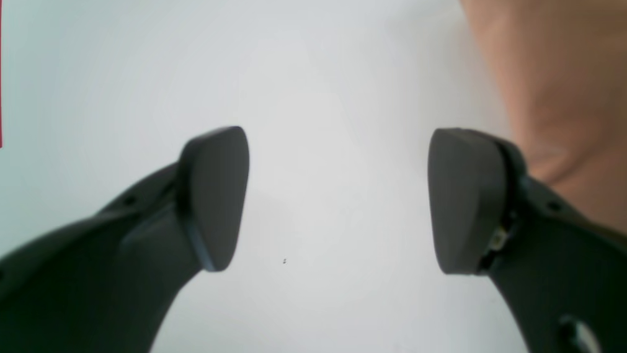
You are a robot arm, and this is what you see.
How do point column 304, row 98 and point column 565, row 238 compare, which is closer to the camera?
I'd say point column 565, row 238.
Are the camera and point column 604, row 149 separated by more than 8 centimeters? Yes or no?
yes
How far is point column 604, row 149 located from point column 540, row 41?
Around 6.2 centimeters.
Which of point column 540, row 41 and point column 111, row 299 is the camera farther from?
Point column 540, row 41 is the more distant one.
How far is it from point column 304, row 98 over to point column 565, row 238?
About 18.1 centimeters, straight-line.
